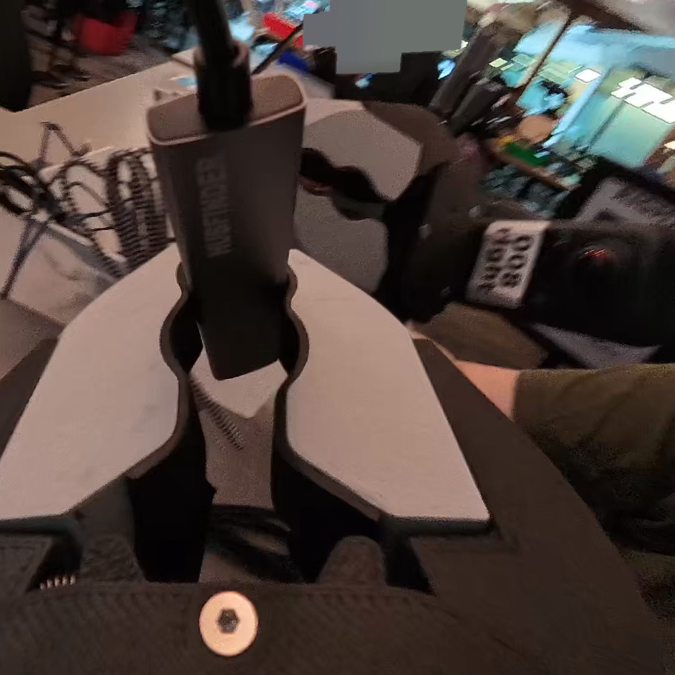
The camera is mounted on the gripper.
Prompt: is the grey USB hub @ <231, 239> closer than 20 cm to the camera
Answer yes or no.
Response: Yes

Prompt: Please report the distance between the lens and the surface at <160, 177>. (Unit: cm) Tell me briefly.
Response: 6.5 cm.

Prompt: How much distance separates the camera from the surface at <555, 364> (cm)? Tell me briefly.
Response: Depth: 93.7 cm.

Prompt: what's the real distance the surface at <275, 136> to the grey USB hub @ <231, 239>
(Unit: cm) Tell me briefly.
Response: That's roughly 2.2 cm.

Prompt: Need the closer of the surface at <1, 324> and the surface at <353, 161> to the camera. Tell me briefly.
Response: It's the surface at <353, 161>.

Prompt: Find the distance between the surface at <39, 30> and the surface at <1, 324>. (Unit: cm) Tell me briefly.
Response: I get 464.8 cm.

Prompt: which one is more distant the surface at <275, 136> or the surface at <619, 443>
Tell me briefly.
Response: Probably the surface at <619, 443>.

